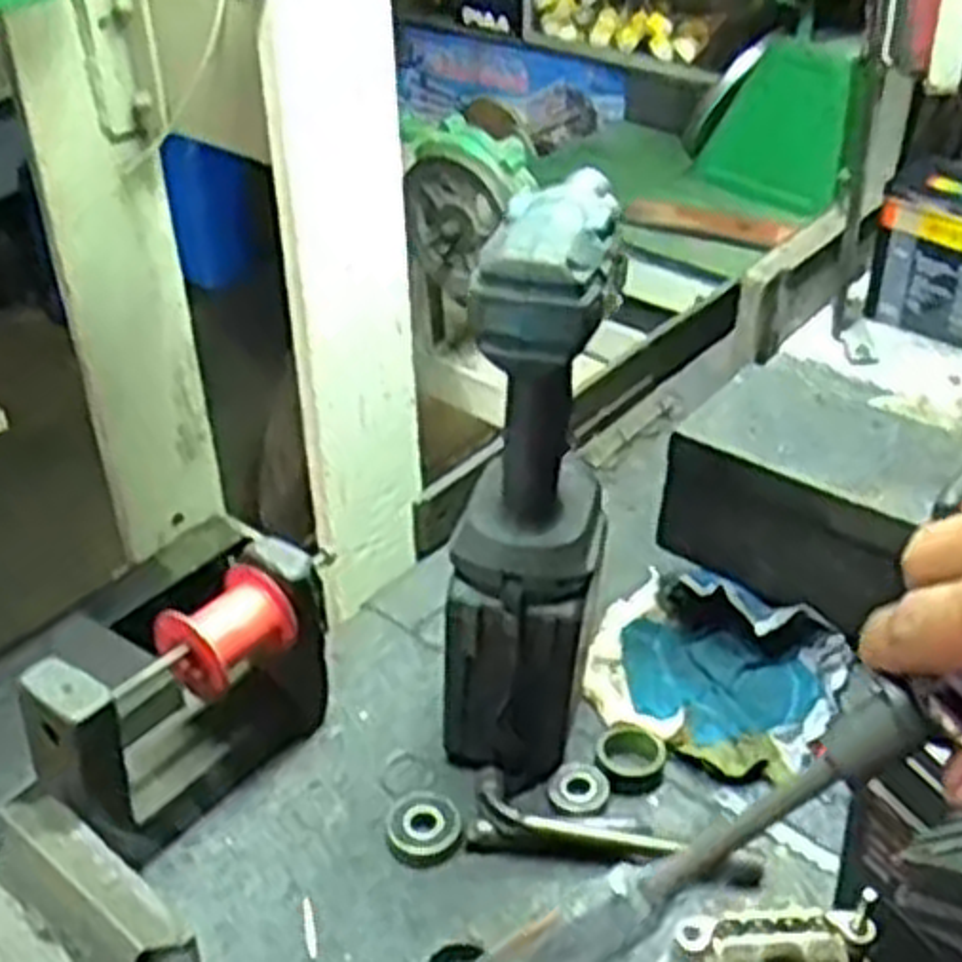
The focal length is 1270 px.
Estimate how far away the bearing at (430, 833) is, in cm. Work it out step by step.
Edges: (386, 827), (464, 828)
True size across the line of sight ≈ 4.3 cm
Size in pixels = sqrt((464 - 386)^2 + (828 - 827)^2) = 78 px
Depth = focal length * true size / size in pixels = 1270 * 4.3 / 78 = 70.0 cm
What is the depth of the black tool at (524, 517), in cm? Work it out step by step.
Edges: (563, 178), (512, 793)
True size across the line of sight ≈ 33.4 cm
Size in pixels = sqrt((563 - 512)^2 + (793 - 178)^2) = 617 px
Depth = focal length * true size / size in pixels = 1270 * 33.4 / 617 = 68.7 cm
